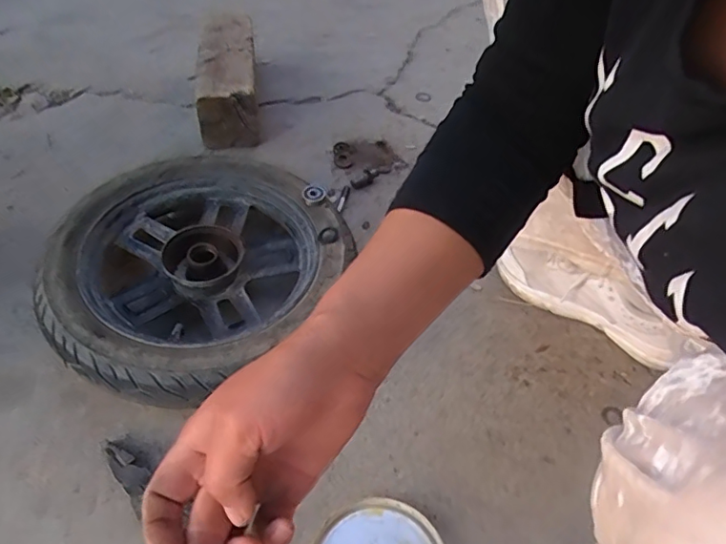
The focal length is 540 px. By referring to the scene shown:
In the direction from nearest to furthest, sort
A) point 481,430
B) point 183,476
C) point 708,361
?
point 708,361 → point 183,476 → point 481,430

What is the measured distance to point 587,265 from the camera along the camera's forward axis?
0.618 metres

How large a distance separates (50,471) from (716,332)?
569 mm

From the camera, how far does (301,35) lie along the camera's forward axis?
1139 mm

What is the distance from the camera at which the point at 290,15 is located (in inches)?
46.76

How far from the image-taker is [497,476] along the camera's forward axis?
1.783ft

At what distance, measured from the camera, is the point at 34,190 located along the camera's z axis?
0.770 meters

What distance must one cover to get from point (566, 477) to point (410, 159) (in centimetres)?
53.3

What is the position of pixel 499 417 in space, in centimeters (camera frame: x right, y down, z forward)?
(15.1, 16.2, 59.1)

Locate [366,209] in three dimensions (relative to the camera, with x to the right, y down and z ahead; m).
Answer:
(0.005, -0.089, 0.793)

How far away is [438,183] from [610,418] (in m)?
0.397

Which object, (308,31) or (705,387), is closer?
(705,387)

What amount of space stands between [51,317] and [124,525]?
216mm

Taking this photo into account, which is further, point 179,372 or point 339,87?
point 339,87

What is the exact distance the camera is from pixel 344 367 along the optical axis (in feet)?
0.934

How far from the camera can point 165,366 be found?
516 millimetres

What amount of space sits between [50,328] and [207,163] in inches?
11.61

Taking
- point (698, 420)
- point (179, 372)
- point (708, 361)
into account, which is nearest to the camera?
point (698, 420)

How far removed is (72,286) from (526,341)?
0.524 m

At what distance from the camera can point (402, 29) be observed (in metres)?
1.199

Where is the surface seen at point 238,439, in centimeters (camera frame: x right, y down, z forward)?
(-5.9, 7.9, 24.8)

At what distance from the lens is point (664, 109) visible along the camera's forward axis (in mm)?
235

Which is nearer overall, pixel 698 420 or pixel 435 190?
pixel 698 420
